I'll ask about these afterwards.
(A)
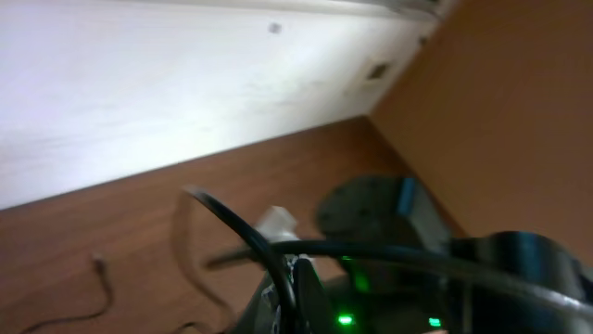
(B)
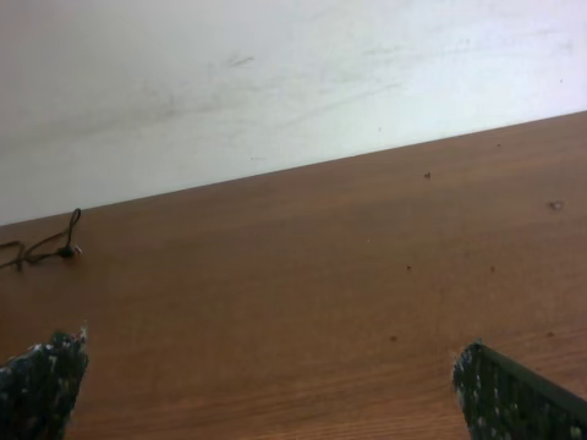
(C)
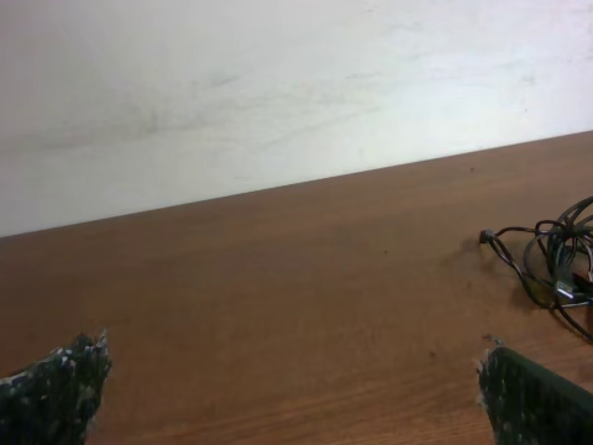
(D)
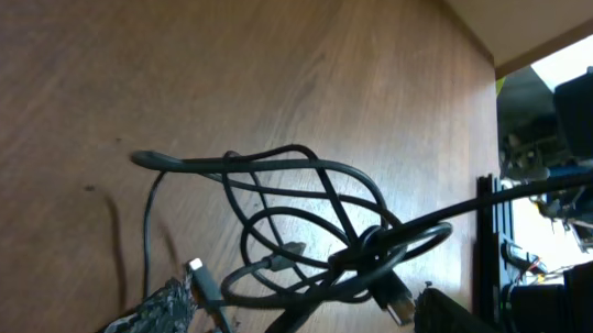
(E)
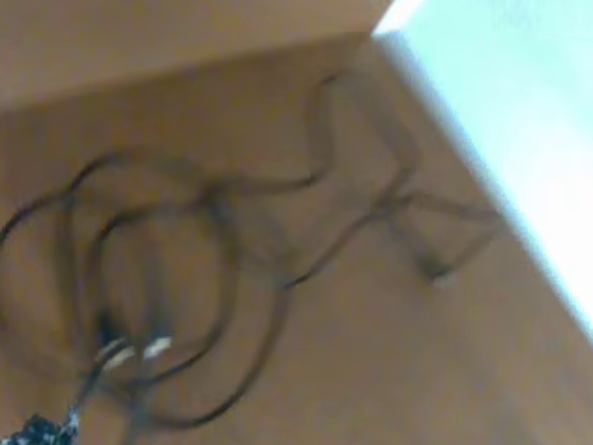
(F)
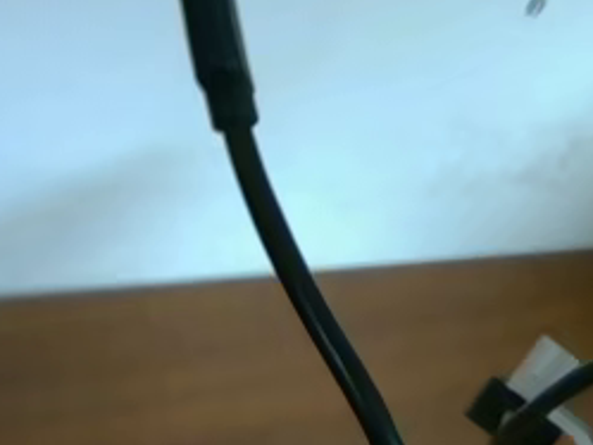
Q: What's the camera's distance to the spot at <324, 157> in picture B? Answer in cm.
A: 62.8 cm
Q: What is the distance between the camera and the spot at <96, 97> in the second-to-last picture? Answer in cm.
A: 47.5 cm
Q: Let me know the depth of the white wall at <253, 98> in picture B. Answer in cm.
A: 57.8 cm
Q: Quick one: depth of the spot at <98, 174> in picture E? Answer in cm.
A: 44.6 cm
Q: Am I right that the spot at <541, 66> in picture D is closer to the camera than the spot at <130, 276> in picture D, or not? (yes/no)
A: no
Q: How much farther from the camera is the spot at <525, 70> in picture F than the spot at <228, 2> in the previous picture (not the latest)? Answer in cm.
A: 15.3 cm
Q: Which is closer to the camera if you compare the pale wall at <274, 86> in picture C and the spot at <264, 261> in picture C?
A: the spot at <264, 261> in picture C
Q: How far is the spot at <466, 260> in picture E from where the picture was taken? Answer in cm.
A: 56.1 cm
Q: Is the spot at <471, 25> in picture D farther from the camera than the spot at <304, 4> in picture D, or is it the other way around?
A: the spot at <471, 25> in picture D
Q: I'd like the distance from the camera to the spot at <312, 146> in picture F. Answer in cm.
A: 63.5 cm
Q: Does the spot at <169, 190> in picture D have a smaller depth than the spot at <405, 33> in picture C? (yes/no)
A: yes
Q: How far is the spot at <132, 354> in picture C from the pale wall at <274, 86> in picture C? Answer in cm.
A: 39.4 cm
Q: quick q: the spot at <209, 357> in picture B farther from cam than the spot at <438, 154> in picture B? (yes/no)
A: no
